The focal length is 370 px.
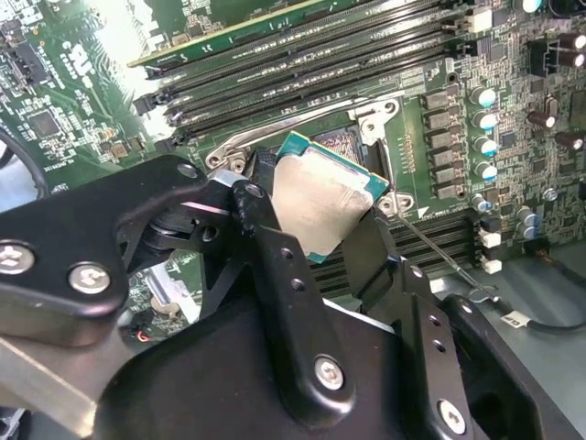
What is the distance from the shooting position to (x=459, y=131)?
0.616 feet

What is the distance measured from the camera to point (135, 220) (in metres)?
0.081

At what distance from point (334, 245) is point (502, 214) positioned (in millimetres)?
120

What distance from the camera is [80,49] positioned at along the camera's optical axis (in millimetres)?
165

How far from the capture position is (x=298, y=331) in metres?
0.066

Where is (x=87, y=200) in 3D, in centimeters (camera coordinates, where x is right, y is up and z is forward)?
(-4.3, 0.4, 7.6)

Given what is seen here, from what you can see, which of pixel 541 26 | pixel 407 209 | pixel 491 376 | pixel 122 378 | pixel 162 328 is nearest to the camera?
pixel 122 378

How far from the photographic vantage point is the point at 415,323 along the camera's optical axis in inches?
3.54

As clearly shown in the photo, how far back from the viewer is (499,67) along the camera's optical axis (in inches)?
6.83

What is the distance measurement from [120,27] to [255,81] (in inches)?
2.51

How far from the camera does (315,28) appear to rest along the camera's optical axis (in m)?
0.161

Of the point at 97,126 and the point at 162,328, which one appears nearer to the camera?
the point at 97,126

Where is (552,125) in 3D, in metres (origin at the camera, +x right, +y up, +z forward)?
(0.128, 0.046, 0.176)

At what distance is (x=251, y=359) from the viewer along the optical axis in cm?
6.5

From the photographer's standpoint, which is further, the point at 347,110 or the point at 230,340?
the point at 347,110

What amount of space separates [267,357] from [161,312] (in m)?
0.192

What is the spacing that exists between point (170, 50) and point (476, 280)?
21.2cm

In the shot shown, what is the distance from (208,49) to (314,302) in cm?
12.2

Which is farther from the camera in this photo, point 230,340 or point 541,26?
point 541,26

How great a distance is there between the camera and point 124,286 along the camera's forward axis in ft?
0.207

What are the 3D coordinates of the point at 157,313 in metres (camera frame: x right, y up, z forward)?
(-0.090, -0.064, 0.245)

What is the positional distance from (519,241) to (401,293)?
16.2 centimetres

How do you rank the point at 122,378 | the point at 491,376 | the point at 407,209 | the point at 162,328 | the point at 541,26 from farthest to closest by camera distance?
the point at 162,328 > the point at 407,209 > the point at 541,26 > the point at 491,376 > the point at 122,378
